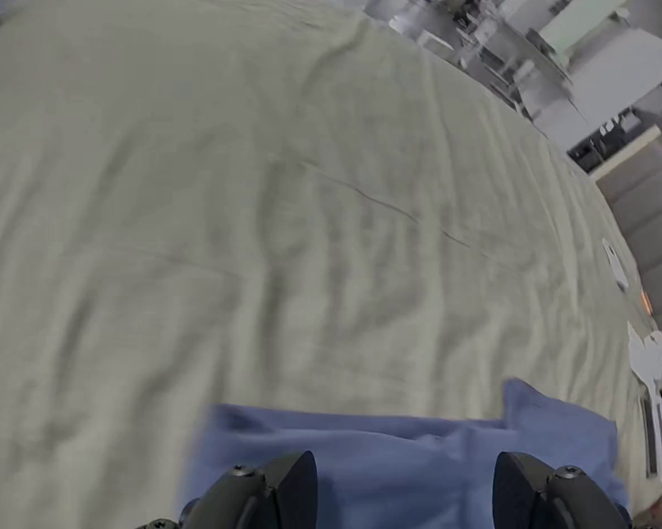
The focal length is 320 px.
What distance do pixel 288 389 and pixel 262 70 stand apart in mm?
369

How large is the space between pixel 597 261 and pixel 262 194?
70.0 centimetres

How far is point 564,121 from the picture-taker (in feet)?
7.661

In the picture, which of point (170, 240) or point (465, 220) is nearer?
point (170, 240)

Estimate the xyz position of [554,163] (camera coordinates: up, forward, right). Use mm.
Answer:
(325, 753, 625)

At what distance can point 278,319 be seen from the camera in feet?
0.683

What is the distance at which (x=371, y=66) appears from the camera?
504 millimetres

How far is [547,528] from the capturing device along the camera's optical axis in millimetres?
46

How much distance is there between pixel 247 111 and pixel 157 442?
29.4 cm

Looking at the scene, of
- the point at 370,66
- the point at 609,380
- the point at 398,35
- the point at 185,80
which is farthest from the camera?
the point at 398,35

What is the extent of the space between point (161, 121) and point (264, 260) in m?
0.174

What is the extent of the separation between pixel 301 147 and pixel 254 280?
0.507 feet

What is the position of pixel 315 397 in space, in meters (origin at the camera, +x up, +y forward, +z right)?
(-0.082, 0.189, -0.012)

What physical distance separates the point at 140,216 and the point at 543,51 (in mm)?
3905

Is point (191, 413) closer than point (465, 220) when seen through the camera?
Yes

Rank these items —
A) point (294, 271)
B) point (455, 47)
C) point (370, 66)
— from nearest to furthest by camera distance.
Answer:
1. point (294, 271)
2. point (370, 66)
3. point (455, 47)

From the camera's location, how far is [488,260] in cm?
34.1

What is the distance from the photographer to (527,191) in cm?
51.5

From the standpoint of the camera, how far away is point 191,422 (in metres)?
0.155

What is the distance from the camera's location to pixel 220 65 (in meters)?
0.335

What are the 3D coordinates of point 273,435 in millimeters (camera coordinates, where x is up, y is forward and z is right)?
(-95, 165, -37)

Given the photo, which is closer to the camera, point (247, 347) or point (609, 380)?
point (247, 347)

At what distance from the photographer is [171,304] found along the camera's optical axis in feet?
0.612
